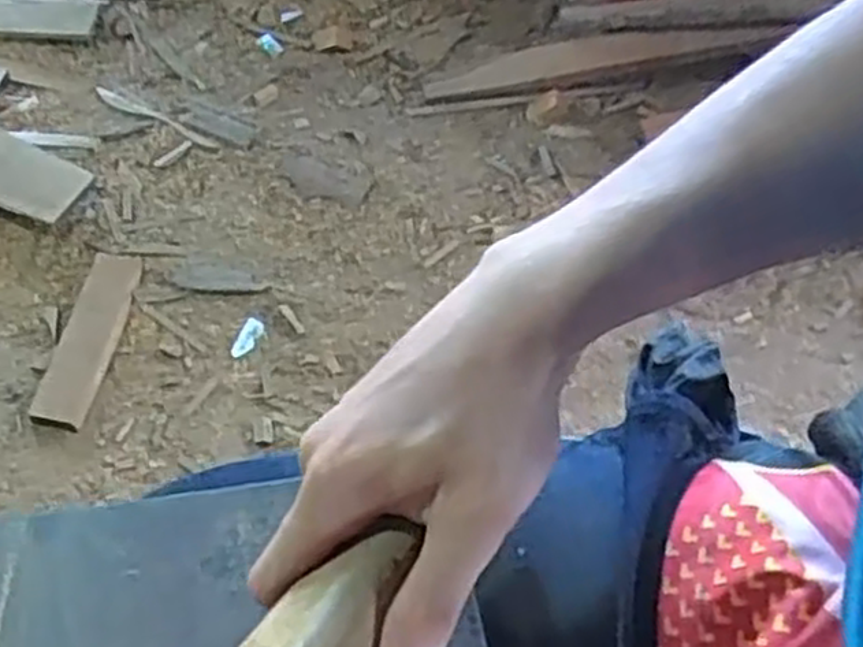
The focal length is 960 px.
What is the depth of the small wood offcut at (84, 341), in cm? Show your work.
Edge pixels: (127, 255), (51, 425)
True span ≈ 27.5 cm
Span in the image = √((127 - 51)² + (425 - 255)²) = 186 px
Depth = focal length × true span / span in the image = 960 × 27.5 / 186 = 141.9 cm
